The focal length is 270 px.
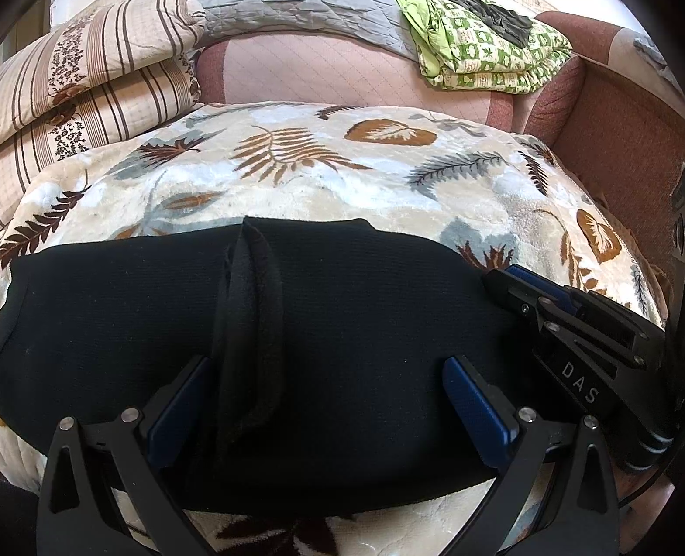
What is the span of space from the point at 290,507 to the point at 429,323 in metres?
0.094

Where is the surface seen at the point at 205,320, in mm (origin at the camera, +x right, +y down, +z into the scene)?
(-55, 17, 98)

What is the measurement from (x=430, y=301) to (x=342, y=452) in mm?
74

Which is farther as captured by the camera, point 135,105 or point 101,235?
point 135,105

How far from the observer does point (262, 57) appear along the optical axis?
16.92 inches

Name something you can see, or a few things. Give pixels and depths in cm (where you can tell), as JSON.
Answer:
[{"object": "leaf-patterned blanket", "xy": [342, 190], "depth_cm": 22.5}, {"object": "green patterned quilt", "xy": [487, 46]}]

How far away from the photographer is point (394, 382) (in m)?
0.097

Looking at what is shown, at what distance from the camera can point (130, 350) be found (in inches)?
3.31

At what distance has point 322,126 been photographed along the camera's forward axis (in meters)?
0.339

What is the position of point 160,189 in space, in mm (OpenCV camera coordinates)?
(-160, -79, 191)

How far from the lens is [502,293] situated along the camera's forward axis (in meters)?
0.133

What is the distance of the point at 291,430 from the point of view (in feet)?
0.263

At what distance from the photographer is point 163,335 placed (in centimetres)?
9.1

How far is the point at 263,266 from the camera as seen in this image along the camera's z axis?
104 mm

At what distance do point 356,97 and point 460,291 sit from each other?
0.550 metres

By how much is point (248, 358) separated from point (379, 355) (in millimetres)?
49

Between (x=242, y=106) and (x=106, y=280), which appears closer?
(x=106, y=280)

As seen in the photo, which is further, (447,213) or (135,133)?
(135,133)
